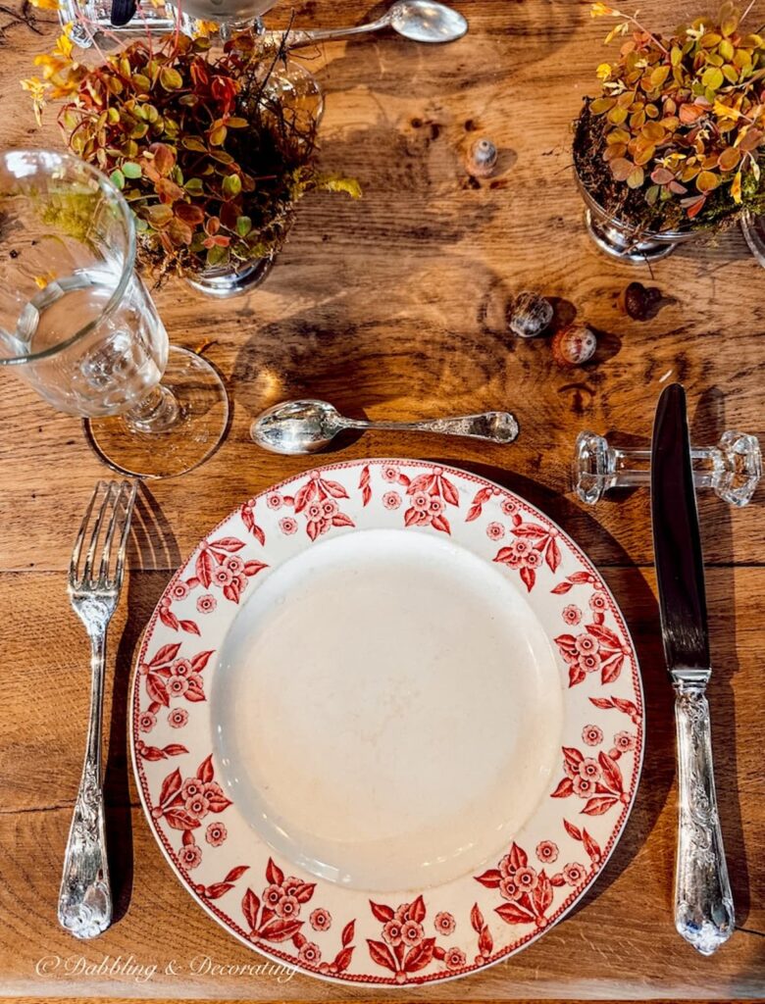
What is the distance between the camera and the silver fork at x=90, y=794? About 468 millimetres
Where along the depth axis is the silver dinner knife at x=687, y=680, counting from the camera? About 476 millimetres
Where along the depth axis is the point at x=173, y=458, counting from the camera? About 527 millimetres
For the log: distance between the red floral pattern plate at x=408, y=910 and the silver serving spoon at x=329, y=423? About 226 millimetres
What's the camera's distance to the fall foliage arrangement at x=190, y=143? About 455 millimetres
